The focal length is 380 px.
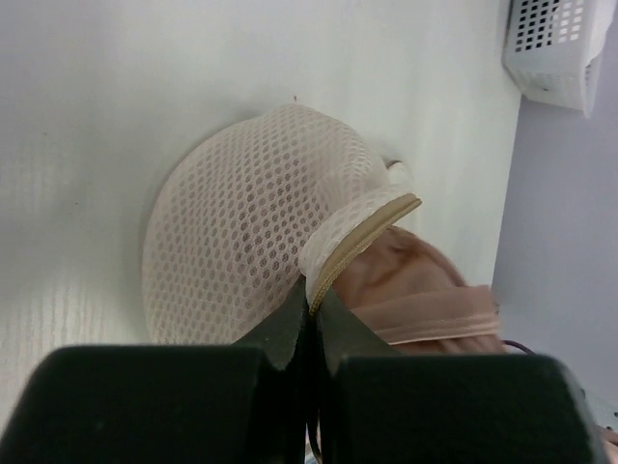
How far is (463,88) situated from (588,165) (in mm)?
369

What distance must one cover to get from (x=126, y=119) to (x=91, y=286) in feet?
0.245

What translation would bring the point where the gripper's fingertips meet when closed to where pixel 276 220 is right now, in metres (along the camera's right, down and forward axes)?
(-0.014, -0.024, 0.012)

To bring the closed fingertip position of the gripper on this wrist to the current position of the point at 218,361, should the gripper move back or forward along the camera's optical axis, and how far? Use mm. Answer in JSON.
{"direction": "back", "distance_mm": 115}

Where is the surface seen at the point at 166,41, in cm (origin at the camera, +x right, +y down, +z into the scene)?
(-6.8, -8.8, 17.2)

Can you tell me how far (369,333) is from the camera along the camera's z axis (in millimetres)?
89

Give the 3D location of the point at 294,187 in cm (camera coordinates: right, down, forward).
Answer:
(-0.8, -2.0, 16.4)

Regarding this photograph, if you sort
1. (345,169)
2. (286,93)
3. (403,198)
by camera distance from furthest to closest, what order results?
(286,93), (345,169), (403,198)

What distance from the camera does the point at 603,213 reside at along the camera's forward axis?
641 mm

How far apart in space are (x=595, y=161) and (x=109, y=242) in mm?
765

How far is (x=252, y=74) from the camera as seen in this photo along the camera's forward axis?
0.212 m

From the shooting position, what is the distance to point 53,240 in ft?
0.492

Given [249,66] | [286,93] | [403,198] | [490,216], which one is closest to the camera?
[403,198]

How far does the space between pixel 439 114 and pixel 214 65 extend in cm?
29.3

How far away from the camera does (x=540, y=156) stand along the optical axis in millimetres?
701

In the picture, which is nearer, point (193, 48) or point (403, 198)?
point (403, 198)

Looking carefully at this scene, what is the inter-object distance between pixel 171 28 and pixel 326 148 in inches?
3.58

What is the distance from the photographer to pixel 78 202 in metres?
0.155

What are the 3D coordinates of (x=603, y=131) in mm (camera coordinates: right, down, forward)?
(499, -175, 644)

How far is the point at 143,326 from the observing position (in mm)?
185

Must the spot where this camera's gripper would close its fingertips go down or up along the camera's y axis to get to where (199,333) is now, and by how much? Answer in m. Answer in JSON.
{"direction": "down", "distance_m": 0.025}

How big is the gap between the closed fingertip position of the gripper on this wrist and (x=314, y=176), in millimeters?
46

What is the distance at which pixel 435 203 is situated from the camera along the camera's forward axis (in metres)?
0.441

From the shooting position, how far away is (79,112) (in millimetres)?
150

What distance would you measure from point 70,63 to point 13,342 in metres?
0.111

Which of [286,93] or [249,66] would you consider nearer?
[249,66]

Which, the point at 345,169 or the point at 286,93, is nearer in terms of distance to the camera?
the point at 345,169
